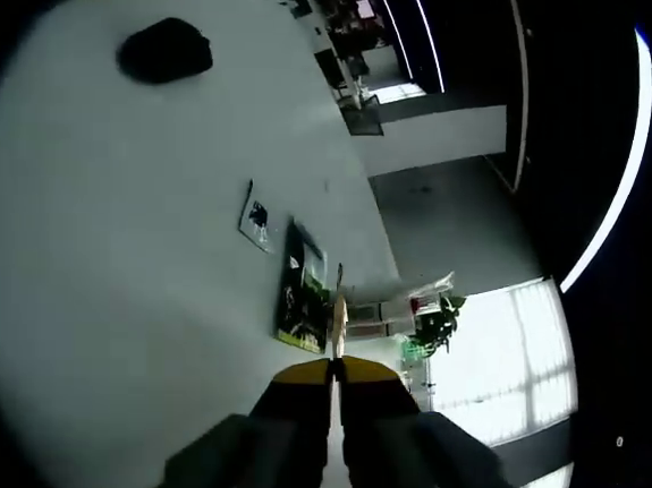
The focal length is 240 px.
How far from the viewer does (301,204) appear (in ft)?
1.101

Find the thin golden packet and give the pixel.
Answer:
(338,311)

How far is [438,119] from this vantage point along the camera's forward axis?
233.5cm

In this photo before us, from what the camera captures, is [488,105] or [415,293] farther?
[488,105]

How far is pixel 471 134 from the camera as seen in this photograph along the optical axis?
2379mm

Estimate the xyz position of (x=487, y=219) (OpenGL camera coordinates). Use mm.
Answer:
(2179, 351, -2705)

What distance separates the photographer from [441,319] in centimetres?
103.6

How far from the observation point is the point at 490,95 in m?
2.150

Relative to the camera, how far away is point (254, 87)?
26.3cm

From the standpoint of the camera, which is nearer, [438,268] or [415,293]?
[415,293]

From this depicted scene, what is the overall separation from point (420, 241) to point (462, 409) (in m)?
2.114

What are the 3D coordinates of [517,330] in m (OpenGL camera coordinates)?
(2.099, -0.935, -1.868)

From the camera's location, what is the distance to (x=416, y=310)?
33.6 centimetres

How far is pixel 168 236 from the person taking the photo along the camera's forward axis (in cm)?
13.1

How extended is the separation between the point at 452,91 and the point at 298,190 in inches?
137.40

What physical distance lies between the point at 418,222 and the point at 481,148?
138.3 centimetres

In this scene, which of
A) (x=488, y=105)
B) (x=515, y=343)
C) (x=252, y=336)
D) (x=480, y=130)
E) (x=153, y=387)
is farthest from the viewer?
(x=480, y=130)

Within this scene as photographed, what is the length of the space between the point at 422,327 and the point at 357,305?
0.882m
